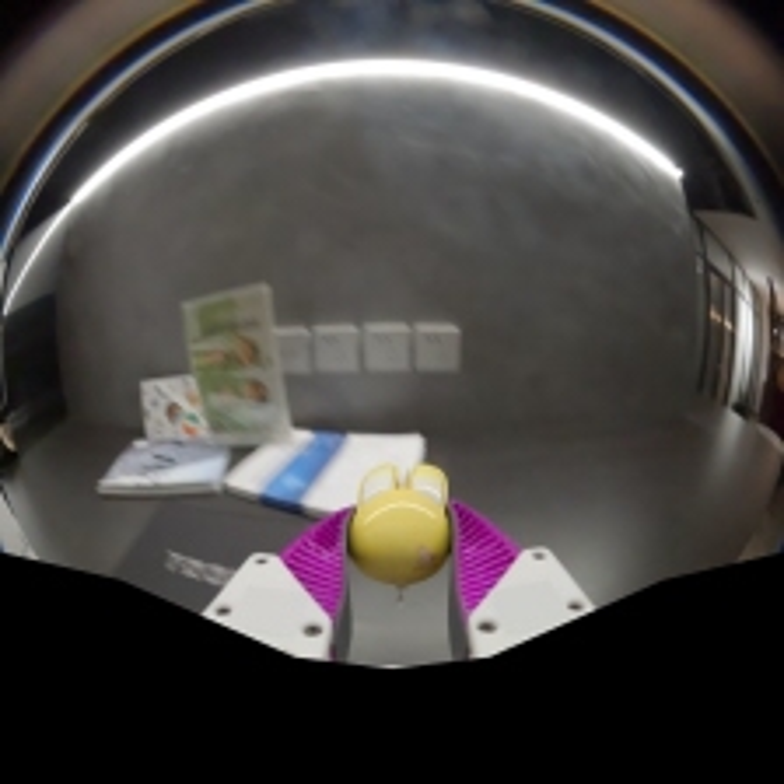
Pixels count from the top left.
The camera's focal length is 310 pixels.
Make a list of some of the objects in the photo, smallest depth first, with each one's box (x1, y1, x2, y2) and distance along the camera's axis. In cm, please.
1. white and blue towel: [224, 430, 427, 518], 47.2 cm
2. green picture book: [182, 284, 290, 444], 52.0 cm
3. small white illustrated card: [140, 374, 210, 441], 59.4 cm
4. white wall socket: [276, 326, 312, 374], 60.1 cm
5. white wall socket: [312, 326, 360, 374], 60.6 cm
6. white wall socket: [364, 322, 413, 371], 60.8 cm
7. white wall socket: [413, 322, 462, 371], 61.0 cm

